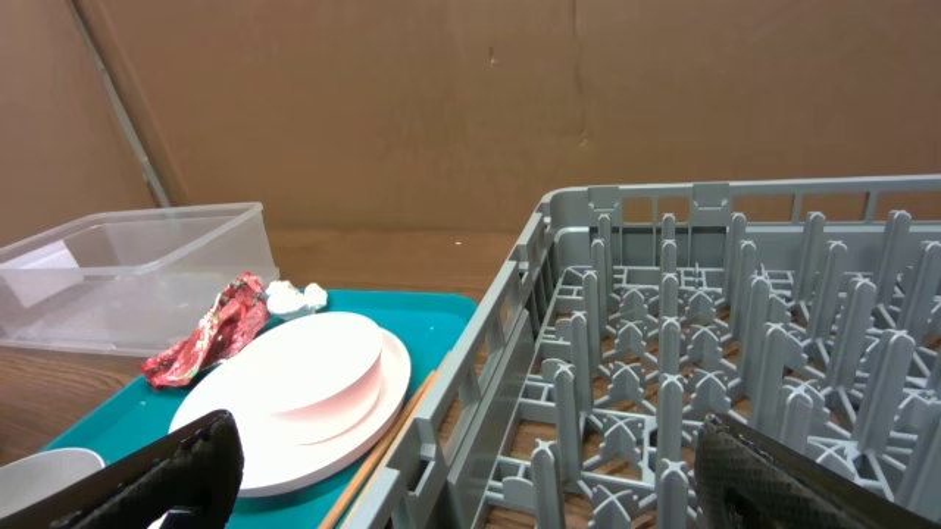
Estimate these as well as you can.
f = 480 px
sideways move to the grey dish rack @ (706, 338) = right by 6.8 inches
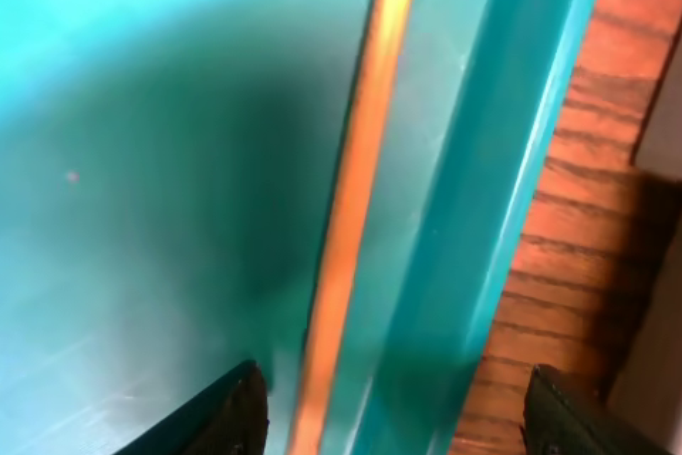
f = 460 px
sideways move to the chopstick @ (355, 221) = left by 0.3 inches
